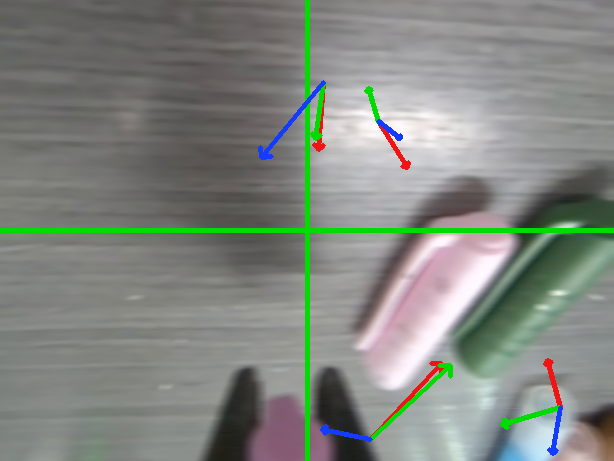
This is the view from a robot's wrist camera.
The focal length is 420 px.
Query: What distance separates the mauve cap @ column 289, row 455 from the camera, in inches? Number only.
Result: 2.8
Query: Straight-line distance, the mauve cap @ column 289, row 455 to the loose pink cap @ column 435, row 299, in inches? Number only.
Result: 1.9
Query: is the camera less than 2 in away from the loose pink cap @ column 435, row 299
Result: No.
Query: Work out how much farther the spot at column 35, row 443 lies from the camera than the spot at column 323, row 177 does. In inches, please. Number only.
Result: 3.0
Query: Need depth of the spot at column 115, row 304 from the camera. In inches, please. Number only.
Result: 4.3
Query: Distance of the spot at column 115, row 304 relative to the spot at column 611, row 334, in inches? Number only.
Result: 6.0
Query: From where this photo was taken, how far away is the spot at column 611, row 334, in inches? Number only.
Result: 5.8
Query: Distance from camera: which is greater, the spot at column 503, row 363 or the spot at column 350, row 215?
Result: spot at column 503, row 363
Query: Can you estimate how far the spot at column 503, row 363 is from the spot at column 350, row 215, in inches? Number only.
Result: 2.5
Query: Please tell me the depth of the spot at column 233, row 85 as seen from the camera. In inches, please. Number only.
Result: 2.7
